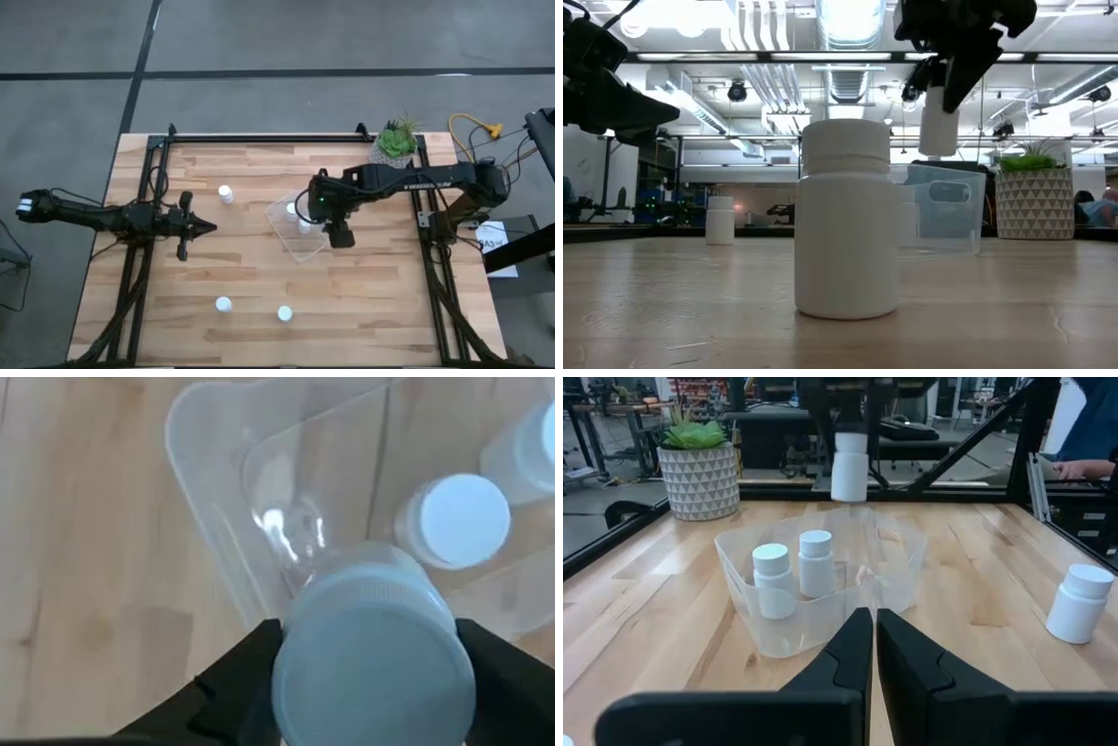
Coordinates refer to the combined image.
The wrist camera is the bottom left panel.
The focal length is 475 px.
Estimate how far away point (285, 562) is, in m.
0.262
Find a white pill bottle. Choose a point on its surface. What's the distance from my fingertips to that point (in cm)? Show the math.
Where the fingertips would meet: pixel (379, 647), depth: about 10.9 cm
White pill bottle: pixel (372, 671), depth: about 8.2 cm
Forward = object depth - fingertip depth = 8.2 - 10.9 = -2.7 cm
Right of the fingertips: about -0.4 cm
Down from the fingertips: about 0.0 cm
Distance = sqrt(forward^2 + right^2 + down^2) = sqrt((-2.7)^2 + (-0.4)^2 + 0.0^2) = 2.7 cm
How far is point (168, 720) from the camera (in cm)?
6.2
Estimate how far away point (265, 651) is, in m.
0.087
